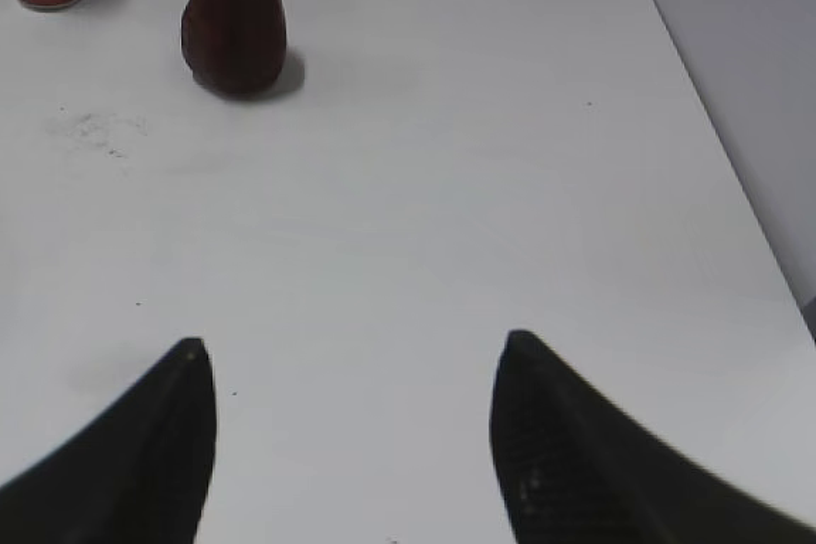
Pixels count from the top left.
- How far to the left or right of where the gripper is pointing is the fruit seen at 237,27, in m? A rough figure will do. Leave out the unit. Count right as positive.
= -0.07
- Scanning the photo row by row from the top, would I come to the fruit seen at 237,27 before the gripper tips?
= yes
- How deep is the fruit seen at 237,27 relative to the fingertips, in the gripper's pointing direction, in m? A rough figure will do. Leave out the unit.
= 0.38
